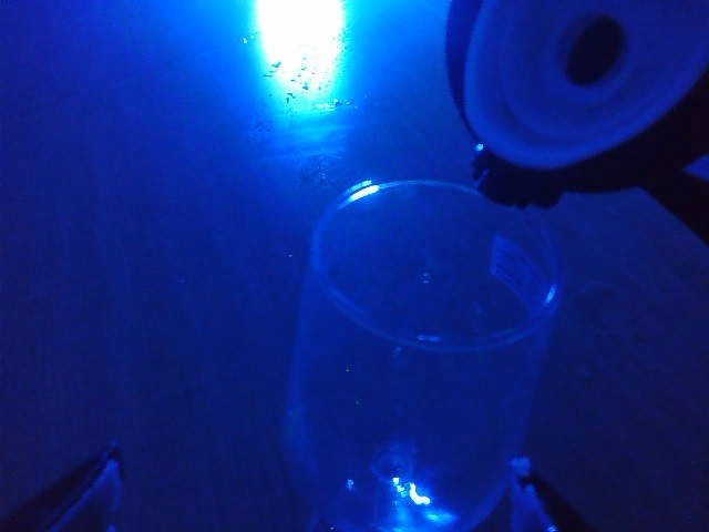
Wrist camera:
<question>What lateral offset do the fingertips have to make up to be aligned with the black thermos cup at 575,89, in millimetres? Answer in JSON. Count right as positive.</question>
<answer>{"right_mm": 46}</answer>
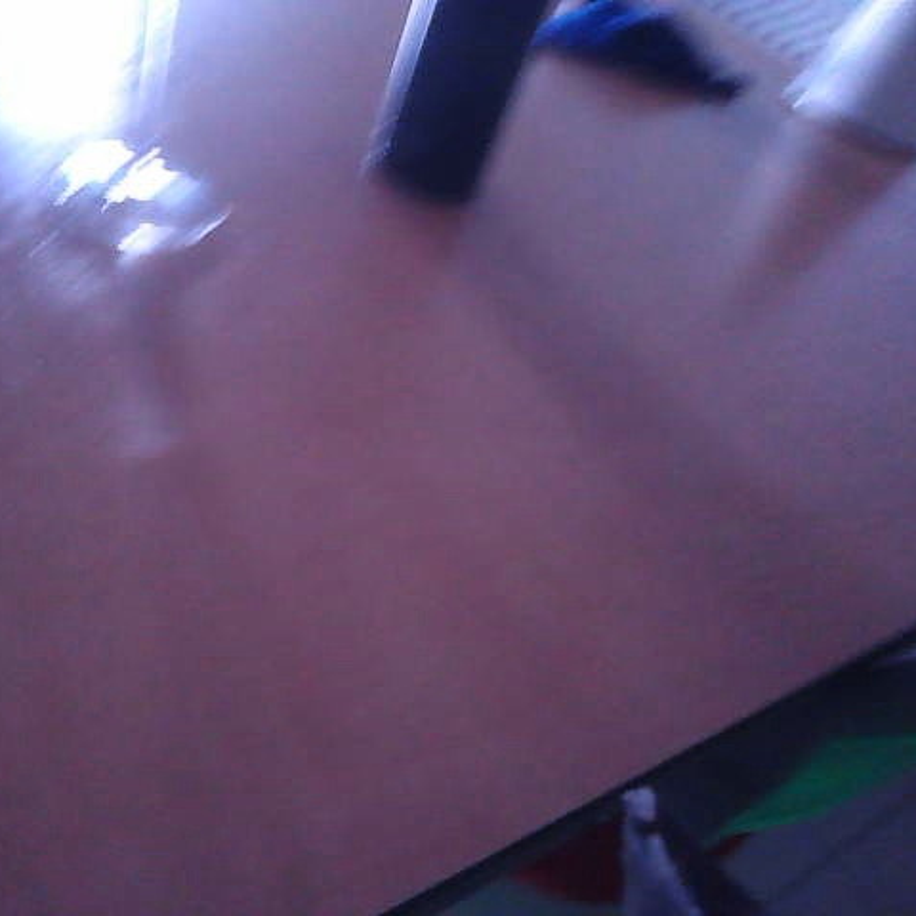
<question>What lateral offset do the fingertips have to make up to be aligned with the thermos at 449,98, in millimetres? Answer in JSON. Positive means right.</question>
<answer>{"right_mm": 47}</answer>
